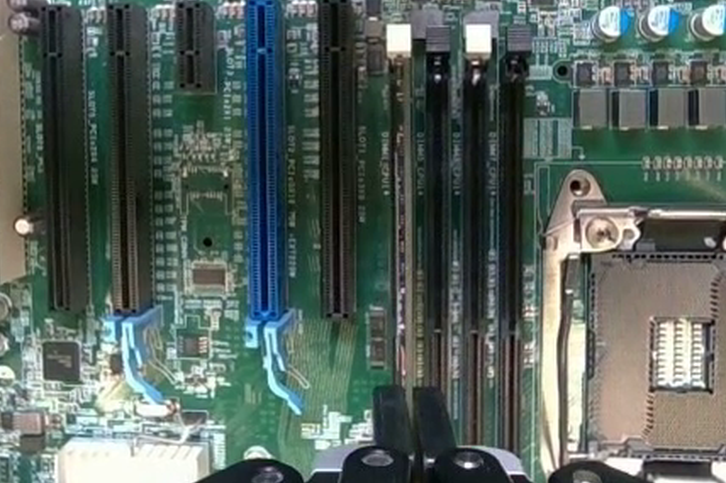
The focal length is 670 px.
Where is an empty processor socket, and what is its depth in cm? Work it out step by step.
Position in the image: (682, 336)
Opposite edges: (681, 454), (686, 254)
Size in pixels = sqrt((686 - 681)^2 + (454 - 254)^2) = 200 px
True size: about 5.7 cm
Distance from the camera = focal length * true size / size in pixels = 670 * 5.7 / 200 = 19.1 cm
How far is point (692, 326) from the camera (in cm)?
18.5
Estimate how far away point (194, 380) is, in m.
0.202
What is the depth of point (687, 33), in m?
0.183
